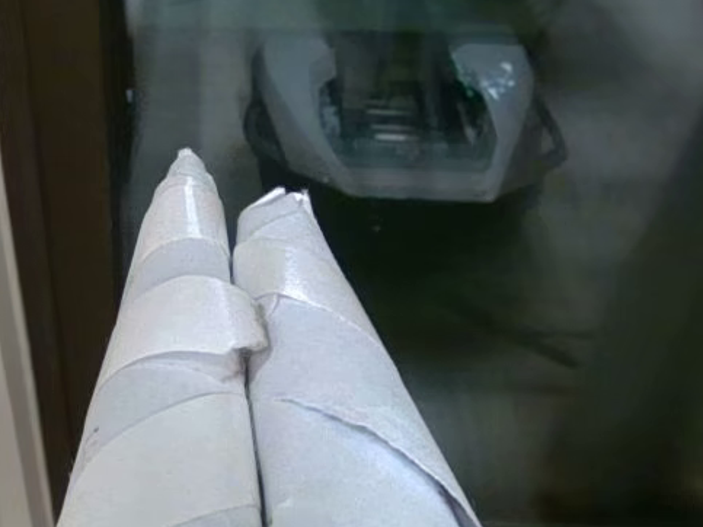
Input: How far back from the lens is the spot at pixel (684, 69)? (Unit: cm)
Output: 90.2 cm
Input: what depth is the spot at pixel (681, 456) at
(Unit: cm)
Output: 125.9 cm
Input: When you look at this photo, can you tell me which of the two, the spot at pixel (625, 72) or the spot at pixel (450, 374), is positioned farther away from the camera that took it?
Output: the spot at pixel (450, 374)
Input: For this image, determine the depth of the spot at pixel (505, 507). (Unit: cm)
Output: 130.5 cm
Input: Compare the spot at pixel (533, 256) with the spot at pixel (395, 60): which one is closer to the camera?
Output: the spot at pixel (395, 60)
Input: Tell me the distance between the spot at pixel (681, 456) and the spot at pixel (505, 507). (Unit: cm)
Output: 22.1 cm
